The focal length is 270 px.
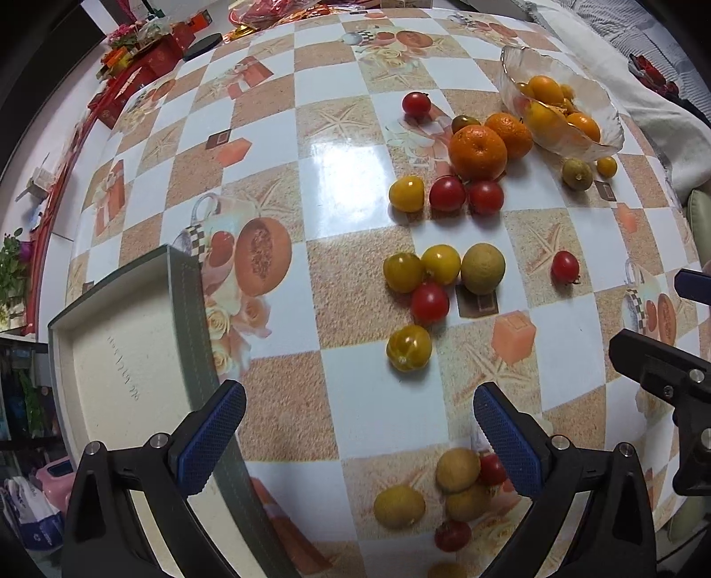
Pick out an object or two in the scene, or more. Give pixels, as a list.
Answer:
- empty box lid [111,356]

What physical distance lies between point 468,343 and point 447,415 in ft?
0.140

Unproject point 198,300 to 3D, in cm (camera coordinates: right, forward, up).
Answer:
(-10.3, 15.6, 0.2)

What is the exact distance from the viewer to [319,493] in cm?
13.8

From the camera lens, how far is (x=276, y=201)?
17.0 centimetres

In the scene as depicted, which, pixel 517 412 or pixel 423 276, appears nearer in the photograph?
pixel 517 412

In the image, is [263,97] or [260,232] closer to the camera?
[260,232]

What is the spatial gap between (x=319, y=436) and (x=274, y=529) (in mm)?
86

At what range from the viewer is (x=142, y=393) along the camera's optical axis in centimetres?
15.1

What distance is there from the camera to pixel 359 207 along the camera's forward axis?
16.4 centimetres

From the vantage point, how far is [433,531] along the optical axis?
0.412 ft

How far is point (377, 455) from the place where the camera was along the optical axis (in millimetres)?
139

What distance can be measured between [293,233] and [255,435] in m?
0.128

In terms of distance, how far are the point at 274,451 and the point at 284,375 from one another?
0.161ft

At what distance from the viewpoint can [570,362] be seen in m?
0.135

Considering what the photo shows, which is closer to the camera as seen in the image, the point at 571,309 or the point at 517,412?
the point at 517,412

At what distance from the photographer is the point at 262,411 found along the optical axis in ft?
0.489

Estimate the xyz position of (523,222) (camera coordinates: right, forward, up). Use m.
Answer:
(0.110, 0.153, 0.054)
